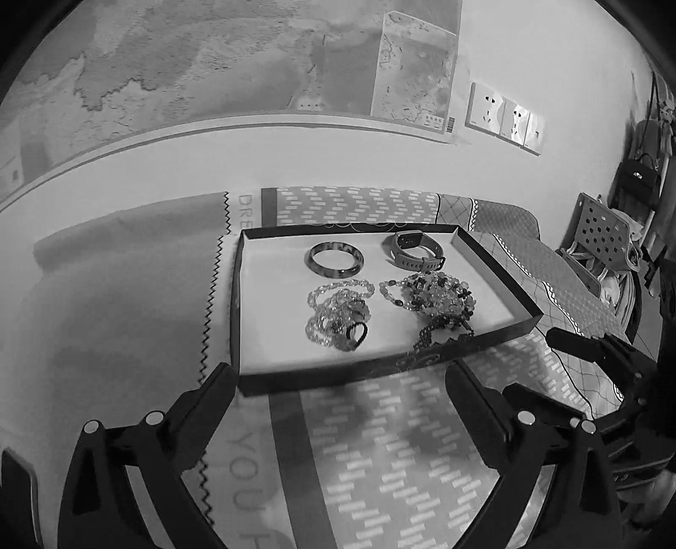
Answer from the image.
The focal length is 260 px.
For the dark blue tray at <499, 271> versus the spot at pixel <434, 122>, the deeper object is the spot at pixel <434, 122>.
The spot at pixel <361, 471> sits 5.3in from the camera.
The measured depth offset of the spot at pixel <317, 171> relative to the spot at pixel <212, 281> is 3.9in.
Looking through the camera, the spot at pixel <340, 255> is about 11.8in away.
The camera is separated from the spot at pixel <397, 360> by 6.8in.
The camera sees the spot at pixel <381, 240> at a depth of 12.9in.
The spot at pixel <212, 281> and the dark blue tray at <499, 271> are 13.2in apart.
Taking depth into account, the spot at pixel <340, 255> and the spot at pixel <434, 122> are 11.1in apart.
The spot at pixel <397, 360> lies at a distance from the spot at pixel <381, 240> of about 7.6in.
